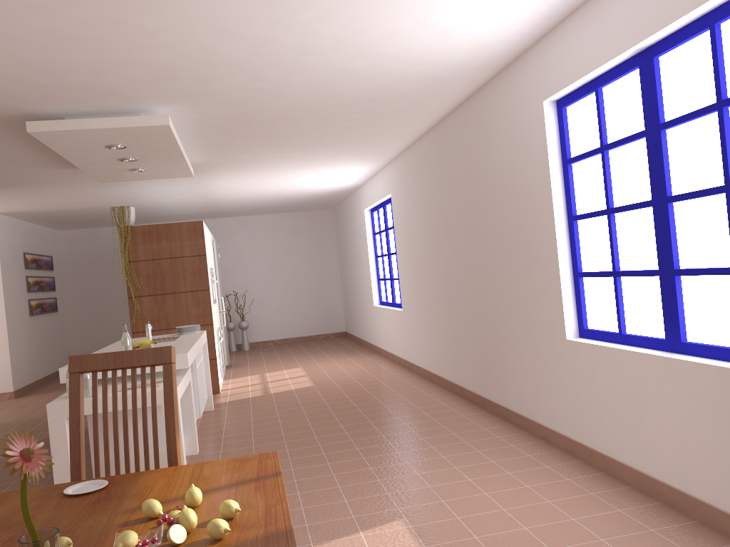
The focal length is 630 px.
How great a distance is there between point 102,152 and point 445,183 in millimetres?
2867

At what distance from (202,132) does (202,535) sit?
437 centimetres

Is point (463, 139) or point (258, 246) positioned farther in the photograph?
point (258, 246)

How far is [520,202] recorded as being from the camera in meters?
4.22

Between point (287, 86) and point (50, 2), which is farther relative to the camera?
point (287, 86)

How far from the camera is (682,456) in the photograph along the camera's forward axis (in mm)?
2851

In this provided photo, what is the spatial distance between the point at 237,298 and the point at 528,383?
314 inches

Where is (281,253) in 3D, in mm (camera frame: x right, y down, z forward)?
(-1592, -389, 12117)

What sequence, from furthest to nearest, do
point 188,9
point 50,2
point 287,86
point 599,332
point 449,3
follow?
point 287,86 > point 599,332 > point 449,3 > point 188,9 > point 50,2

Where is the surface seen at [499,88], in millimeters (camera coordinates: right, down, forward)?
(928, -1277, 4364)

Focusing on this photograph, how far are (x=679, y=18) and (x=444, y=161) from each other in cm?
309

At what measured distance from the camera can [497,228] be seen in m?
4.62

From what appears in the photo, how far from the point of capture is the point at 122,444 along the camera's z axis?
421 centimetres

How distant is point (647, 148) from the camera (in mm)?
3013

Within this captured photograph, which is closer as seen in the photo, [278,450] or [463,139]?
[278,450]

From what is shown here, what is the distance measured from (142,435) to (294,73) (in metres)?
2.57

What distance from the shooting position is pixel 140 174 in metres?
6.01

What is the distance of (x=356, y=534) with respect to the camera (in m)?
2.99

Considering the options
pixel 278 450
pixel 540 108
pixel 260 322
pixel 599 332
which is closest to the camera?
pixel 599 332

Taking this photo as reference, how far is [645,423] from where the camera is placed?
122 inches

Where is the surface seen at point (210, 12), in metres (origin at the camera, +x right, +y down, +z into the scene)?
(-0.71, -1.21, 2.92)

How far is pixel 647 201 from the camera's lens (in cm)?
305

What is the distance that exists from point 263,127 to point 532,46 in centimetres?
232
